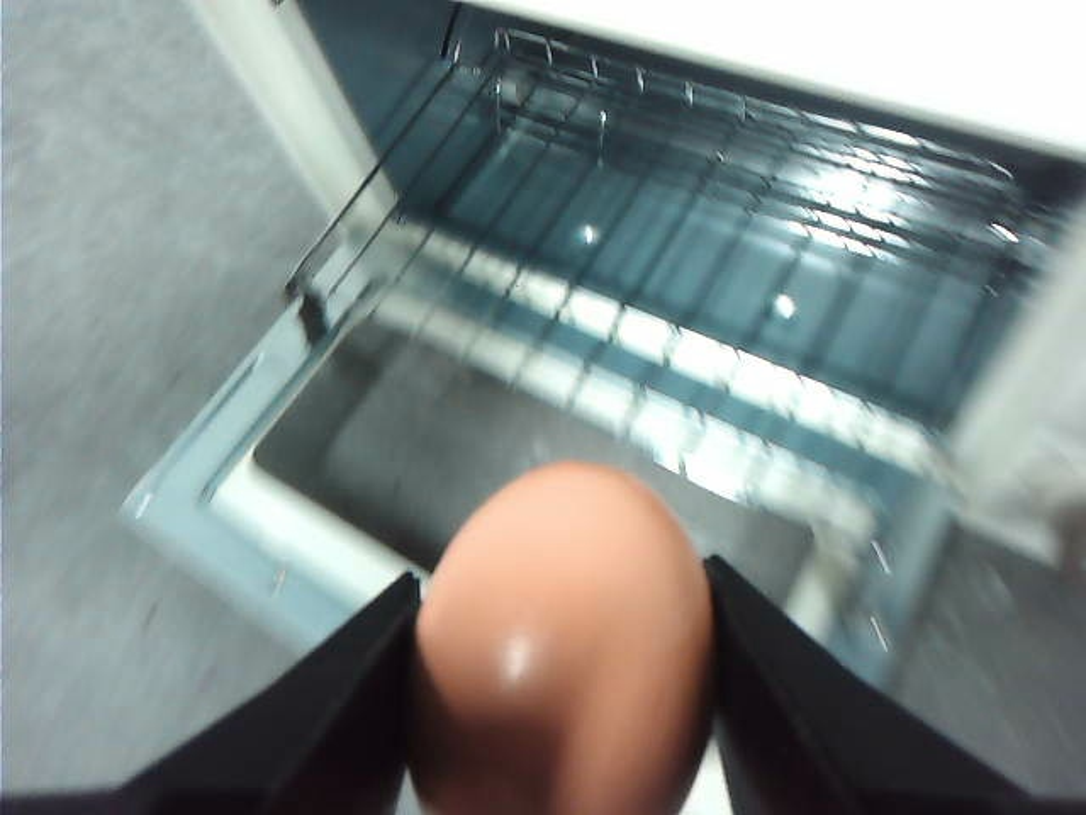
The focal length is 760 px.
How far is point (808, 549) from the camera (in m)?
0.310
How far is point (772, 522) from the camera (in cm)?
31.7
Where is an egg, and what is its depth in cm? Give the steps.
Pixel: (564, 627)
Endpoints: (416, 638), (710, 638)
Apparent size = 710 - 416 = 294 px
True size ~ 3.8 cm
Depth = focal length * true size / apparent size = 760 * 3.8 / 294 = 9.8 cm
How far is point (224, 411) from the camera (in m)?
0.391
